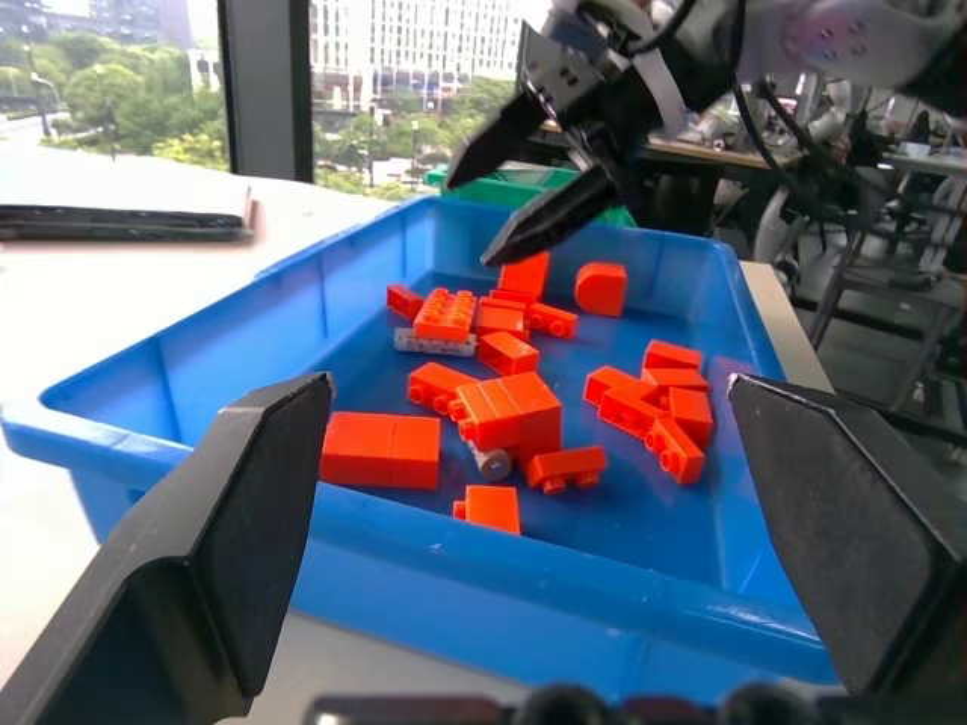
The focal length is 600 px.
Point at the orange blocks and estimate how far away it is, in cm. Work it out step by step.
Pixel: (509, 413)
Endpoints: (460, 430), (561, 410)
Size in pixels = √((561 − 460)² + (430 − 410)²) = 103 px
Actual size ≈ 4.2 cm
Distance from the camera = focal length × actual size / size in pixels = 600 × 4.2 / 103 = 24.5 cm
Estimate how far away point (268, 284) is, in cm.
27.2
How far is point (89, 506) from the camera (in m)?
0.180
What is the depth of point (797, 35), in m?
0.287
